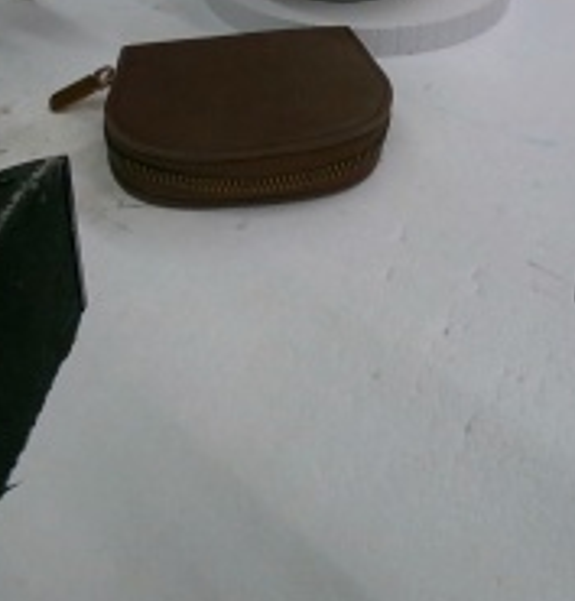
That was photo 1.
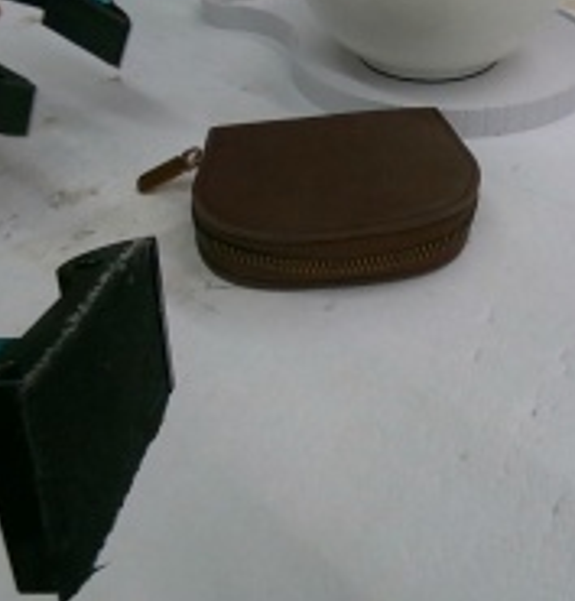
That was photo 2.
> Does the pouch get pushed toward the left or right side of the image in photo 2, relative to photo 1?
right
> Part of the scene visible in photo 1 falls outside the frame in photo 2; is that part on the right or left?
right
